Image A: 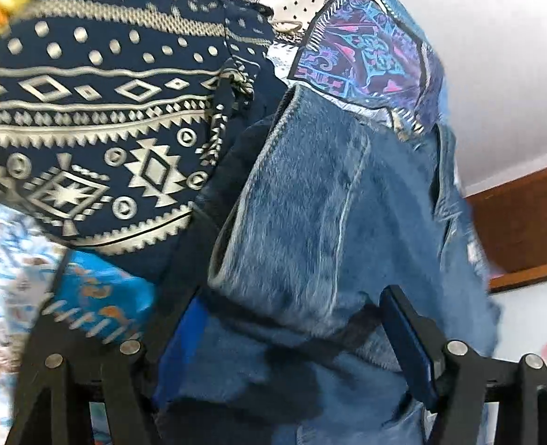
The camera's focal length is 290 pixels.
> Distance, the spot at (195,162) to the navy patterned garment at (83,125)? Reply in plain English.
That's roughly 2.8 inches.
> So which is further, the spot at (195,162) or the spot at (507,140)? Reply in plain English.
The spot at (507,140) is deeper.
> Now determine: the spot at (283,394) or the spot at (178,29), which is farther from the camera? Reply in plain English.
That's the spot at (178,29).
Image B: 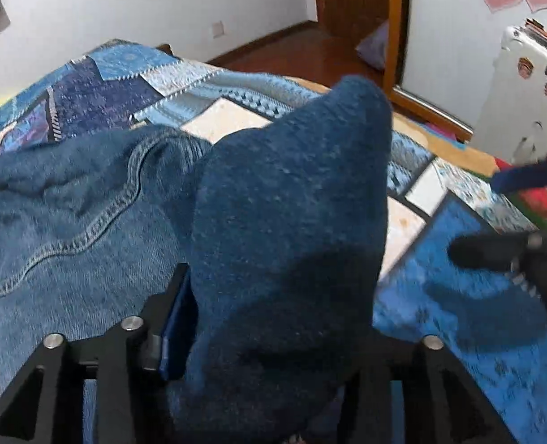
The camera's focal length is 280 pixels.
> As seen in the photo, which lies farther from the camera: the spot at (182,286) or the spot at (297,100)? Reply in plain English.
The farther one is the spot at (297,100).
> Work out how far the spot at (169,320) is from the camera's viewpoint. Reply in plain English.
It's roughly 2.9 inches from the lens.
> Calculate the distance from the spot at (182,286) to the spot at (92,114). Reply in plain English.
17.4 inches
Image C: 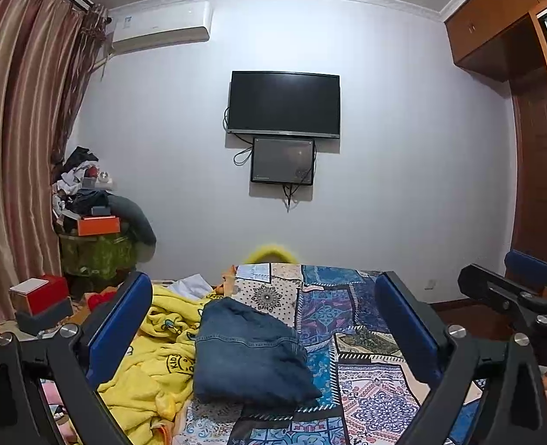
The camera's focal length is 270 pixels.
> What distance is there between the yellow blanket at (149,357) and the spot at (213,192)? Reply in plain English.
It comes to 52.2 inches.
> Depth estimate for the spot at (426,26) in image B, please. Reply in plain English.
It's 28.4 inches away.
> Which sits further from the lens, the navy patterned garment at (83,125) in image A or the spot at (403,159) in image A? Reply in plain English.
The spot at (403,159) in image A is the more distant one.
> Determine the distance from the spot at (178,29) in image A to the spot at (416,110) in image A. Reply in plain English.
roughly 13.5 inches
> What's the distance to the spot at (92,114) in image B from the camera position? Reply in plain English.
Roughly 14.6 inches from the viewpoint.
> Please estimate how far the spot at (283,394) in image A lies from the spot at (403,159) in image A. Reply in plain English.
Around 8.2 inches, point to point.
